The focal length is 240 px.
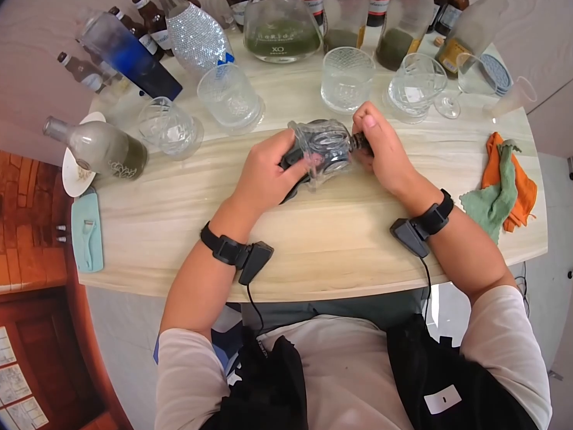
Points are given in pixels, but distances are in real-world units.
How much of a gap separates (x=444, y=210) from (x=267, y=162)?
0.253 meters

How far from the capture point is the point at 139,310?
44.98 inches

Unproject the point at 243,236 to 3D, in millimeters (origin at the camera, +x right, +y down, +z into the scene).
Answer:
(-63, 32, 349)

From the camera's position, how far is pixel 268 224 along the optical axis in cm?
38.3

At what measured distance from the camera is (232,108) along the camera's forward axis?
35.8 centimetres

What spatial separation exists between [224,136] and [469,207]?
0.460 metres

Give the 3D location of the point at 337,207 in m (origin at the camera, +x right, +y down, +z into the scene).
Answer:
(0.080, -0.012, 0.370)

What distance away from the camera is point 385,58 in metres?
0.352

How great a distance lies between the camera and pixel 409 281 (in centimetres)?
34.4

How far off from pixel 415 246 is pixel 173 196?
42.5 centimetres

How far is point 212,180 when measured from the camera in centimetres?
40.8

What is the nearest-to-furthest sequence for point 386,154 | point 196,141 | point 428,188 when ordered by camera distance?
1. point 386,154
2. point 428,188
3. point 196,141

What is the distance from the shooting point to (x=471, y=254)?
254 mm

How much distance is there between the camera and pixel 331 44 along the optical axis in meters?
0.341

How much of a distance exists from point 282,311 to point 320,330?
0.100 meters

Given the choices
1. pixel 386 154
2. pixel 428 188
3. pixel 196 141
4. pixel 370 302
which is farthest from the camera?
pixel 370 302

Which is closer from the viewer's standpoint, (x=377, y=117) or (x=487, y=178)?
(x=377, y=117)

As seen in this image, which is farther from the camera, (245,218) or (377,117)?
(245,218)

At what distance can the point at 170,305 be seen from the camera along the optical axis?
327 mm

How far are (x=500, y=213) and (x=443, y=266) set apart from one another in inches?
6.43

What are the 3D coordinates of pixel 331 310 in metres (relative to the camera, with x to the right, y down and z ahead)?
(0.094, 0.205, 0.476)

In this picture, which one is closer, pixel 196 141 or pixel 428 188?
pixel 428 188

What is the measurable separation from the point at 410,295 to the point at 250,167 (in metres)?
0.418
